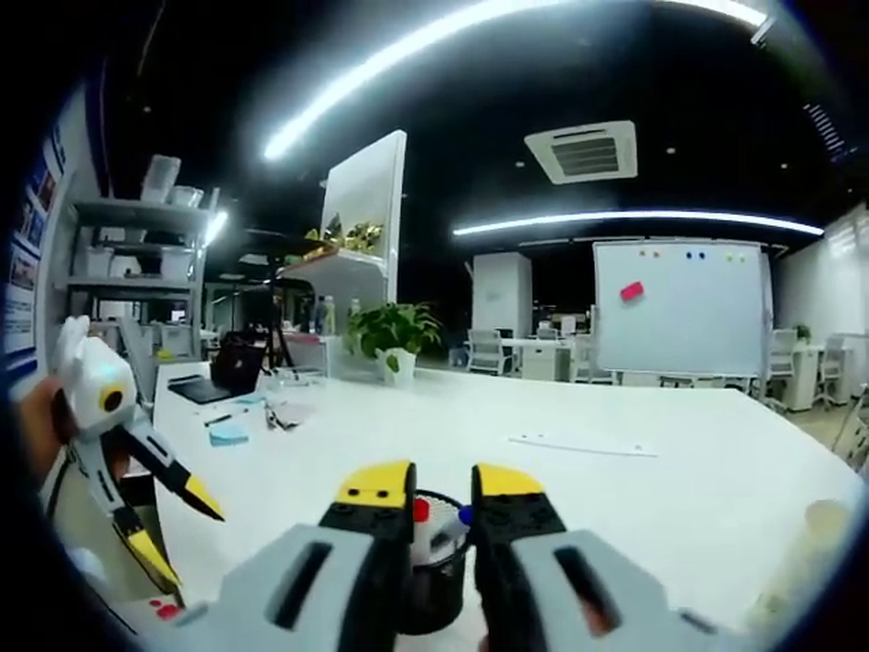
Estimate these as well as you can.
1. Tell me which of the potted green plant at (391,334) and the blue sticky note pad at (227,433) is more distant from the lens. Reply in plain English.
For the potted green plant at (391,334) versus the blue sticky note pad at (227,433), the deeper object is the potted green plant.
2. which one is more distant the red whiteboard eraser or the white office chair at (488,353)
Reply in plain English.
When the red whiteboard eraser and the white office chair at (488,353) are compared by camera distance, the farther is the white office chair.
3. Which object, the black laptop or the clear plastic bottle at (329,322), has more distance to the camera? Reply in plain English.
Depth comparison of the black laptop and the clear plastic bottle at (329,322): the farther is the clear plastic bottle.
